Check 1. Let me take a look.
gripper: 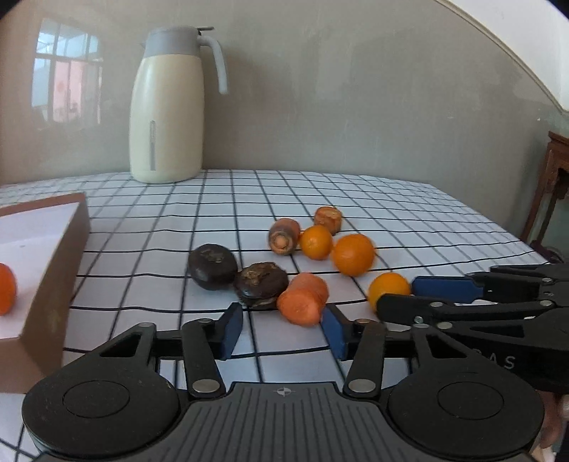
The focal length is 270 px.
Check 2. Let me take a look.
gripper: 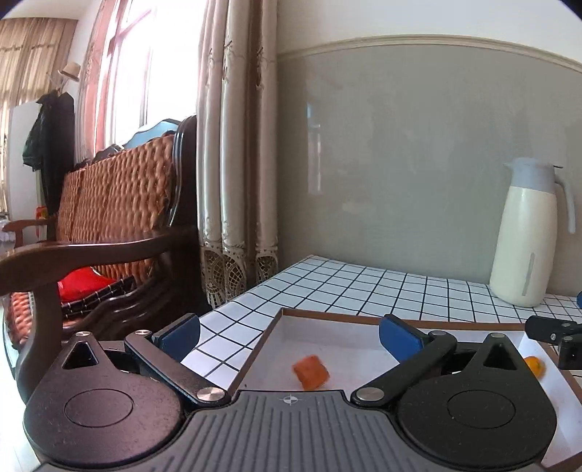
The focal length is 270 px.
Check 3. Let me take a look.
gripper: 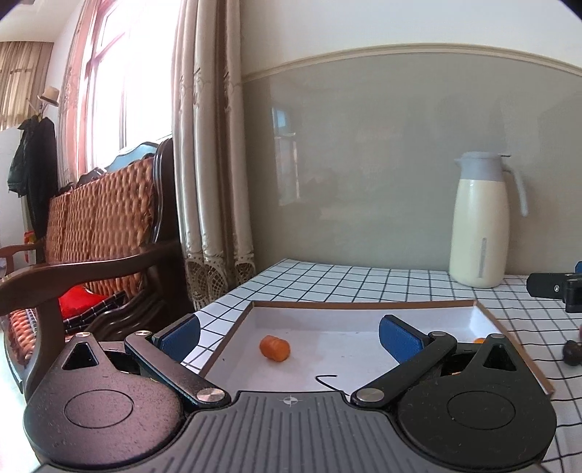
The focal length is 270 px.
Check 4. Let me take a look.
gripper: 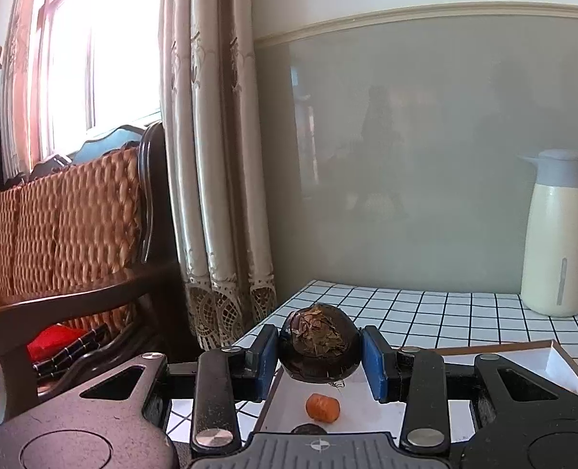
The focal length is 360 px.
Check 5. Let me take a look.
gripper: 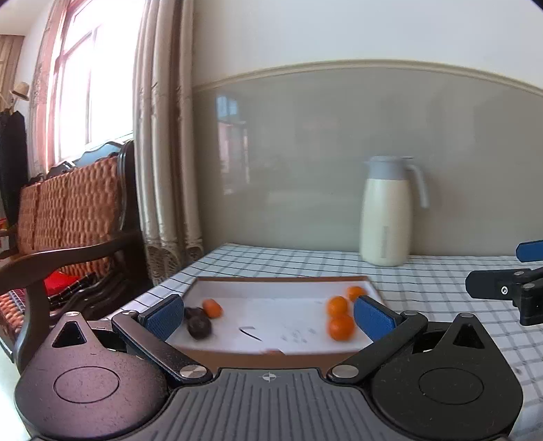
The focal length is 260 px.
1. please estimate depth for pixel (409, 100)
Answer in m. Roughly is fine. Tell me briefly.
Depth: 0.60 metres.
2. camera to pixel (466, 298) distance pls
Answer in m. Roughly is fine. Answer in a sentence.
It's roughly 0.40 metres from the lens.
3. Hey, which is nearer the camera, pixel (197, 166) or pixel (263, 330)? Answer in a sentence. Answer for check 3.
Pixel (263, 330) is closer.
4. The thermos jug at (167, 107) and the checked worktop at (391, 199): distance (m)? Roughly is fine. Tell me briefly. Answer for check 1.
Roughly 0.41 metres in a straight line.
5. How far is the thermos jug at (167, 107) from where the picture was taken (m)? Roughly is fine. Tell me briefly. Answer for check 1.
About 0.34 metres from the camera.
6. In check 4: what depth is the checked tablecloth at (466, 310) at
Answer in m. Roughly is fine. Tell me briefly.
0.55 metres.
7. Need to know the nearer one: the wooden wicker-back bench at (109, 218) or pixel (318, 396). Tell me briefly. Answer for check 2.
Closer: pixel (318, 396)
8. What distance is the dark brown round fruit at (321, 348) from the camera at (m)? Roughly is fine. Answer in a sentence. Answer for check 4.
The depth is 0.14 metres.
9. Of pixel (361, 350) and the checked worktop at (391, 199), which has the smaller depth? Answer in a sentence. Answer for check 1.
Pretty sure it's pixel (361, 350).
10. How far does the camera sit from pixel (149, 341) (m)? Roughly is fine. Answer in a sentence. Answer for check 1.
I'd say 0.08 metres.
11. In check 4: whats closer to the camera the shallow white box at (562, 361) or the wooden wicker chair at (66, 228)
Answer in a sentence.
It looks like the shallow white box is nearer.
